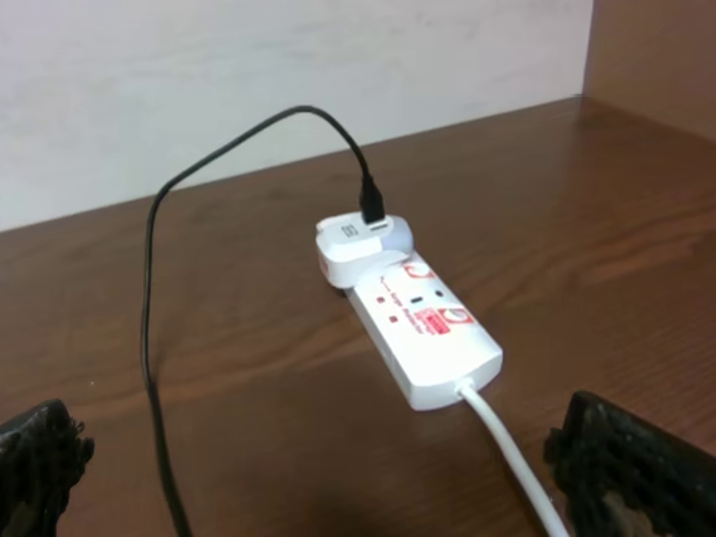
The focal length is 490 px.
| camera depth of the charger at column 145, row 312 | 39 centimeters |
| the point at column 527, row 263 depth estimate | 41 centimeters |
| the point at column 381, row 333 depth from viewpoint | 32 centimeters |
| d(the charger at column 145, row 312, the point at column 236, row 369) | 11 centimeters |
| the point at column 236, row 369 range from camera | 34 centimeters |
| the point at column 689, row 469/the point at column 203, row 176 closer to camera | the point at column 689, row 469 |
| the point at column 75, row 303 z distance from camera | 42 centimeters |
